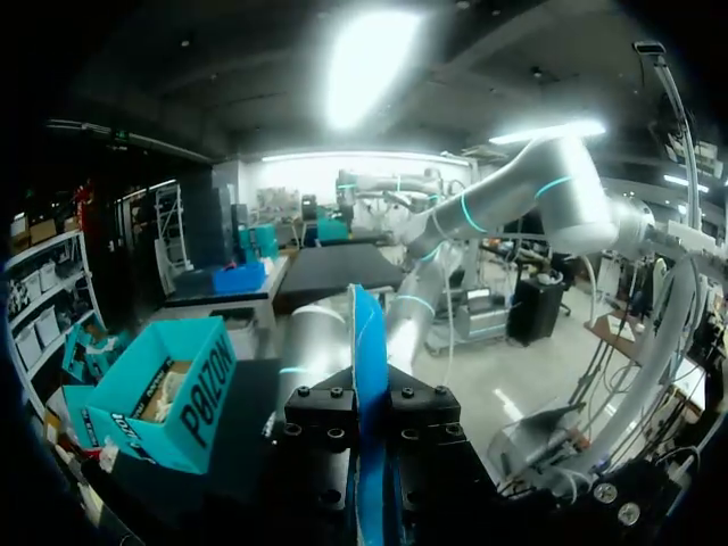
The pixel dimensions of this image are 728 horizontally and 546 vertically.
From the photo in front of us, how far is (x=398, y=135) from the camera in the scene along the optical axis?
5.044 meters

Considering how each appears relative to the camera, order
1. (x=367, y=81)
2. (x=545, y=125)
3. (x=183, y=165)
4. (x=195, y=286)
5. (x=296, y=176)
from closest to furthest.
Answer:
(x=195, y=286)
(x=367, y=81)
(x=545, y=125)
(x=183, y=165)
(x=296, y=176)

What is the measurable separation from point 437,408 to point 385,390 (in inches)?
1.02

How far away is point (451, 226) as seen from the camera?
1.427 ft

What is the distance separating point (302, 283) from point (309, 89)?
137.33 inches

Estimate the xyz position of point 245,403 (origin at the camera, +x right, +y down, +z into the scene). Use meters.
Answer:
(-0.304, 0.296, 0.468)

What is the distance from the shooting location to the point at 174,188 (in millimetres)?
2664

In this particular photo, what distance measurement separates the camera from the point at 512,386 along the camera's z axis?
1358 millimetres

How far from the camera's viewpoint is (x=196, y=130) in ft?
9.700

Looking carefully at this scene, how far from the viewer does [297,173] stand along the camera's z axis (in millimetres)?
5281

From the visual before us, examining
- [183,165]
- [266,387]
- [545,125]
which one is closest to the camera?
[266,387]

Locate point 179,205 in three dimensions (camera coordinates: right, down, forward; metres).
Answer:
(-2.993, -1.175, 2.721)

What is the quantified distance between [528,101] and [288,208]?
5625 mm

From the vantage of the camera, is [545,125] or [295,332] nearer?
[295,332]

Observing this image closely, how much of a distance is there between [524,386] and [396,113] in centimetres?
458.0

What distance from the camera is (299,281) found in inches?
52.71

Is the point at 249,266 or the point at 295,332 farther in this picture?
the point at 249,266

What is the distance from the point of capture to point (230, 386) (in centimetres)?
51.4

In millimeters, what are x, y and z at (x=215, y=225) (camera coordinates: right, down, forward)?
(-1086, -383, 1393)

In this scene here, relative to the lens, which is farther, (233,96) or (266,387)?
(233,96)

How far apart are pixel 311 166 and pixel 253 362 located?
5.657m

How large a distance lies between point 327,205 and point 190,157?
3.549 meters

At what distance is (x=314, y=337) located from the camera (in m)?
0.333
